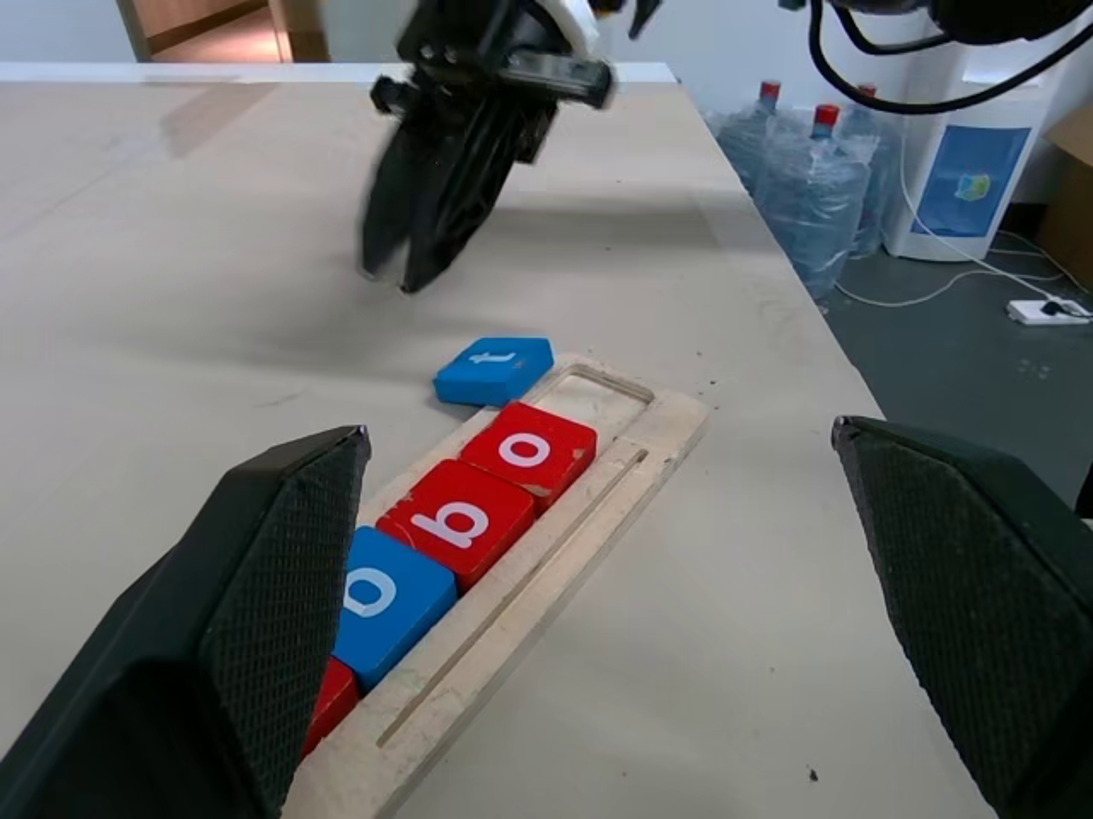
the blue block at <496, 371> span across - 4 centimeters
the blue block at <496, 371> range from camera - 22 centimeters
